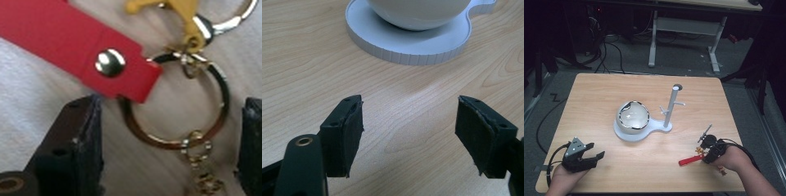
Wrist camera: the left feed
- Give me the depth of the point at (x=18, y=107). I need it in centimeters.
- 10 cm.
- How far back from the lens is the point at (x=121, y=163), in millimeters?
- 110 mm.
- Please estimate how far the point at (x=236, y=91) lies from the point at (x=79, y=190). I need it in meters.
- 0.06 m.
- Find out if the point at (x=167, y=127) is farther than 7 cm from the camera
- Yes.
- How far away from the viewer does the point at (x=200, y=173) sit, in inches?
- 4 in.
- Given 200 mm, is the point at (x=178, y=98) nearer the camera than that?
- Yes.
